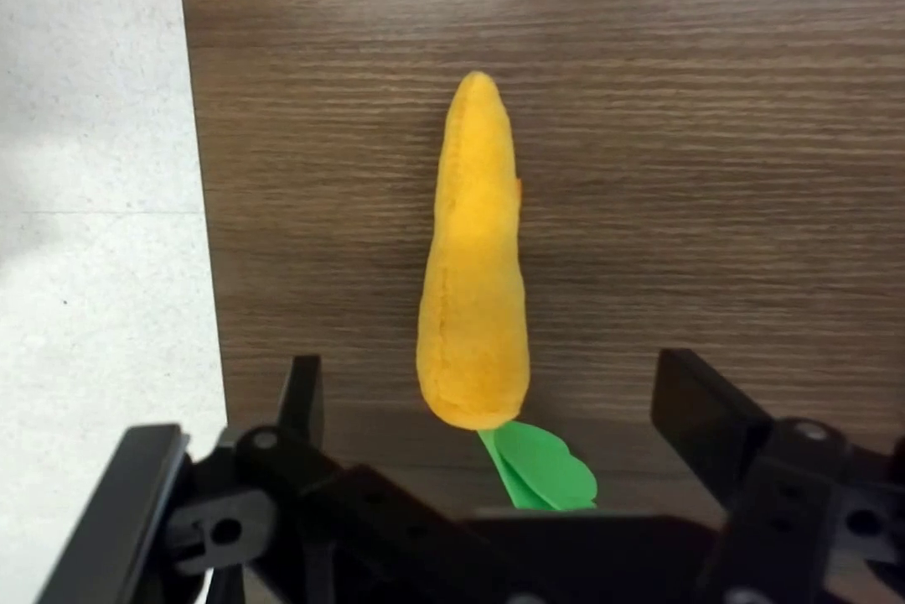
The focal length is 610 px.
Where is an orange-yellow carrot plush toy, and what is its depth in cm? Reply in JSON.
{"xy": [472, 313], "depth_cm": 18.2}
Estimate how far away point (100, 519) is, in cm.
9.2
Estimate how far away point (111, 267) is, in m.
1.06
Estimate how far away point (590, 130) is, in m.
0.21
